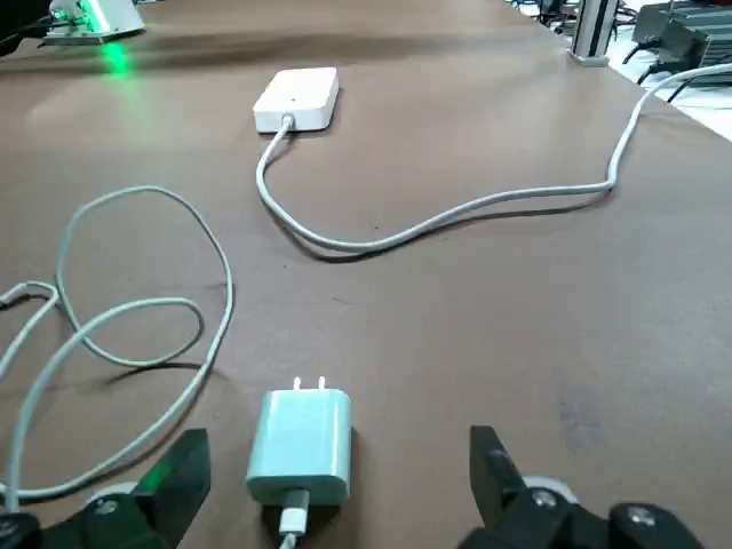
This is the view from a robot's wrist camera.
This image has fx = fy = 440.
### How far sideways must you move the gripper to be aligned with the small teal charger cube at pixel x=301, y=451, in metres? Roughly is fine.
Left 0.02 metres

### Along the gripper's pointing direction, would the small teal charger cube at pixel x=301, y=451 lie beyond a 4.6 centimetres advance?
No

